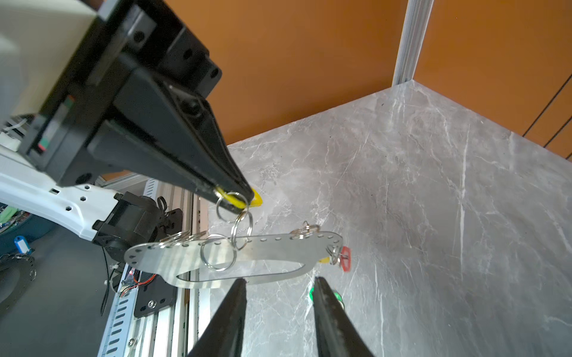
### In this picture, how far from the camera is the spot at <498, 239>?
That's 31.5 centimeters.

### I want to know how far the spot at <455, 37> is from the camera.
Approximately 49.6 centimeters.

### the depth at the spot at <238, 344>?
About 8.0 centimeters.

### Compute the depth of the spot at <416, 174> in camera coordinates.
It's roughly 42.0 centimeters from the lens.

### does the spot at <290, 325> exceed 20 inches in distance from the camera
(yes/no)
No

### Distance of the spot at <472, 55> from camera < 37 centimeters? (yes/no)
No

